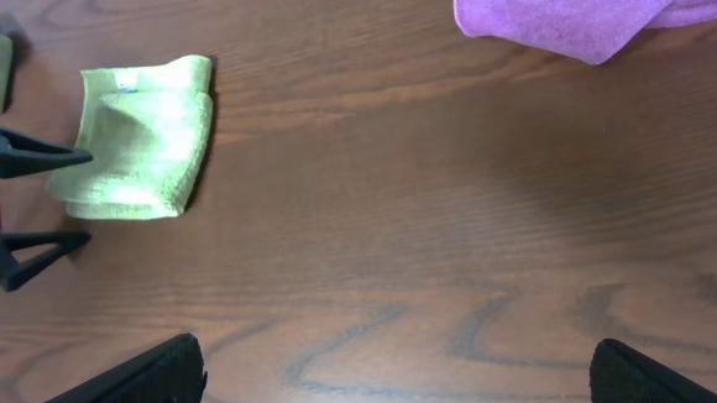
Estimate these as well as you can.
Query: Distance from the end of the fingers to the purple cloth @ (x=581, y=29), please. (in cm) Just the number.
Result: 29.7
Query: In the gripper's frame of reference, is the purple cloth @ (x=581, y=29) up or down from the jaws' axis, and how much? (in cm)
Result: up 7.8
